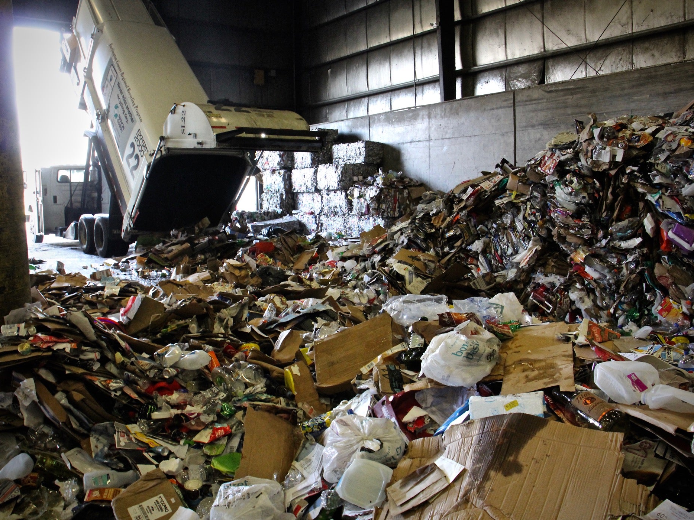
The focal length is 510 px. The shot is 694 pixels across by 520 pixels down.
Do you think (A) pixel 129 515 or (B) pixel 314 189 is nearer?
(A) pixel 129 515

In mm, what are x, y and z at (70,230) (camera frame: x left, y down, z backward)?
(4900, -525, -8994)

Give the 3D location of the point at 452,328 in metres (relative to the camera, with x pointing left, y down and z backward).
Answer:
(-0.58, 0.37, -2.83)

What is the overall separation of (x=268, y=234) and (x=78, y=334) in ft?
18.6

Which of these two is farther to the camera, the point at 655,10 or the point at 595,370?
the point at 655,10

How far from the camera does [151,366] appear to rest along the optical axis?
2.87 meters

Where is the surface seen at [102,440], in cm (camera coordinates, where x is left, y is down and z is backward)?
(113, 83, -235)

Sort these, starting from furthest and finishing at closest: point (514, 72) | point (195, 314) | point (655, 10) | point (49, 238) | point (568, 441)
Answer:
point (49, 238) → point (514, 72) → point (655, 10) → point (195, 314) → point (568, 441)

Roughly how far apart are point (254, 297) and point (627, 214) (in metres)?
3.22

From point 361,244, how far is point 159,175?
276cm

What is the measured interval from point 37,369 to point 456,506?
6.61 feet

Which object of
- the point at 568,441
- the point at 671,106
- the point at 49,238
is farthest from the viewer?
the point at 49,238

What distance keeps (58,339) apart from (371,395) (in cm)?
164

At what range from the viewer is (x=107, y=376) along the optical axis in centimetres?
266

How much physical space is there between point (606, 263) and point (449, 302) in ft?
4.47

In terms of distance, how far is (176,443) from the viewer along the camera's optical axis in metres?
2.48

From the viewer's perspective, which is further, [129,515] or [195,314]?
[195,314]

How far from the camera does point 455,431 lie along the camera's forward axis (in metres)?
2.03

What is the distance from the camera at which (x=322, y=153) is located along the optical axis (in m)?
8.85

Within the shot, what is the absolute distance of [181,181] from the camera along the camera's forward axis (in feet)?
22.6

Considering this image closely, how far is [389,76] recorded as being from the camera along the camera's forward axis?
34.4 ft

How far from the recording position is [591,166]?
4203 millimetres

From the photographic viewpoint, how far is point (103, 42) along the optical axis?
6.58 metres
